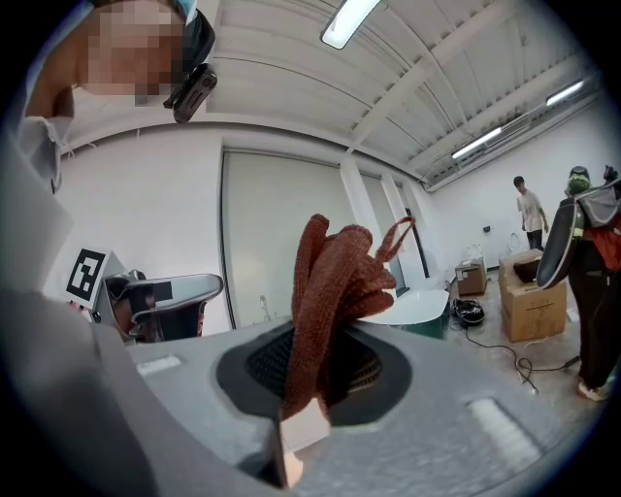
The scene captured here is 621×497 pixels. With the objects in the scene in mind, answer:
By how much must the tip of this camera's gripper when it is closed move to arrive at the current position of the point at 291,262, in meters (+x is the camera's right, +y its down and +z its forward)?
(-0.194, 0.116, 1.241)

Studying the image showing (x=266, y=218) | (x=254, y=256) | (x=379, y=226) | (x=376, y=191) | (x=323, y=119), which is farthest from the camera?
(x=376, y=191)

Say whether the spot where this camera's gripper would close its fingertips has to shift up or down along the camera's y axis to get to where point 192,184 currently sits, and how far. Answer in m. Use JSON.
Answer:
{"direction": "up", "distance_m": 0.542}

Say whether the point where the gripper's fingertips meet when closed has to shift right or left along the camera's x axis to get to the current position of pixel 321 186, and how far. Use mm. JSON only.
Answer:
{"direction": "right", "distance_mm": 117}

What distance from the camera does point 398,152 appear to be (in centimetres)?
243.3

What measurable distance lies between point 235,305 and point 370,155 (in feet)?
9.77

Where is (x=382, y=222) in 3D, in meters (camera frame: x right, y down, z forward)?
(1.150, -0.359, 2.274)

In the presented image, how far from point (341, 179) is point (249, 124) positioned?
4.683 feet

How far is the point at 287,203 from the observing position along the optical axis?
1513 mm

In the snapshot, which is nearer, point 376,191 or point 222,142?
point 222,142

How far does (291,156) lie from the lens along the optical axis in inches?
67.54

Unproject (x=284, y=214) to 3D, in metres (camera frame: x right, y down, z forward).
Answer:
(-0.290, -0.312, 1.464)

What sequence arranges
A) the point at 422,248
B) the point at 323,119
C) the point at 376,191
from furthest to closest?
1. the point at 422,248
2. the point at 376,191
3. the point at 323,119

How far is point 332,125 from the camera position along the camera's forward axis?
170.9 cm

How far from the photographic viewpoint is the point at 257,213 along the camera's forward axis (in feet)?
4.37

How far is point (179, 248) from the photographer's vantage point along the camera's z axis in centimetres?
81.4

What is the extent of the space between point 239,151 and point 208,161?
0.46 metres

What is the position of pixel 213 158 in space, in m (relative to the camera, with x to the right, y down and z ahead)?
(-0.919, -0.796, 1.091)

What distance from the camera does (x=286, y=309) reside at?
120.1cm

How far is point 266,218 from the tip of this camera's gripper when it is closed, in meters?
1.36

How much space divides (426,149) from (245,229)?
369.7 centimetres

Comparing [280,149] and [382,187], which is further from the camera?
[382,187]

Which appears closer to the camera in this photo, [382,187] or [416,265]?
[416,265]

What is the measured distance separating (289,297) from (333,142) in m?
2.22

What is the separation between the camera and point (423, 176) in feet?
10.37

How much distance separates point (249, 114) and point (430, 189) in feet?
15.51

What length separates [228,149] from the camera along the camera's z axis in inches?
52.42
